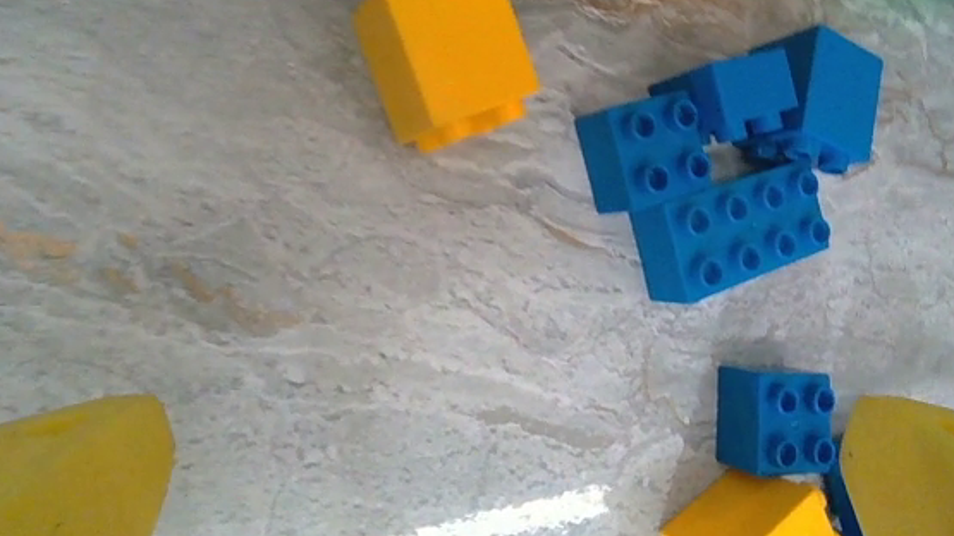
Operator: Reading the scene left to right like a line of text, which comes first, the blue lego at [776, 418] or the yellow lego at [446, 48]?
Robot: the yellow lego
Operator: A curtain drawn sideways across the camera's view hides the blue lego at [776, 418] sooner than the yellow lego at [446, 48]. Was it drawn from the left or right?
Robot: right
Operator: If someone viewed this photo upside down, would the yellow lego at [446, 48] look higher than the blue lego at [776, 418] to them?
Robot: no
